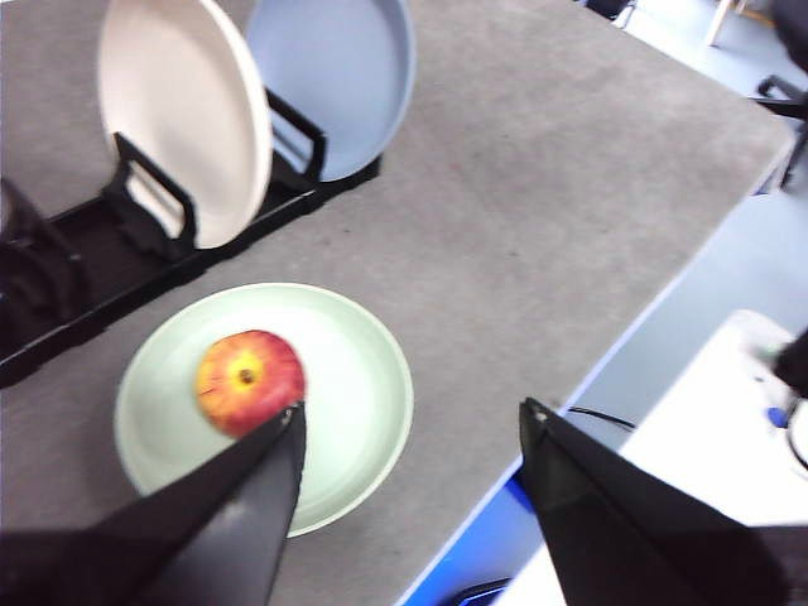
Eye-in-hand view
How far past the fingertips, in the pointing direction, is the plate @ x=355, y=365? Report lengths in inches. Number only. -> 11.7
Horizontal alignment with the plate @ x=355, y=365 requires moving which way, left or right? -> left
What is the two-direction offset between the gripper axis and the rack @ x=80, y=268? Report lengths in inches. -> left: 9.1, down: 1.8
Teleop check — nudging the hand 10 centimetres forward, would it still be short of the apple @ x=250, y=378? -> Yes.
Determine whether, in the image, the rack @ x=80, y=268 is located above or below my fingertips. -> Above.
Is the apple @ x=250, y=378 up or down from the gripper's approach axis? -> down
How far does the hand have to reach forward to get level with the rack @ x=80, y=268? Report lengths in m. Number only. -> 0.269
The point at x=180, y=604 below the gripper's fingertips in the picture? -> Yes.
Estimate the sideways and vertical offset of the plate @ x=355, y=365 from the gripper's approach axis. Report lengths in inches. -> left: 1.8, down: 5.3
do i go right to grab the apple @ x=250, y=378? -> No.
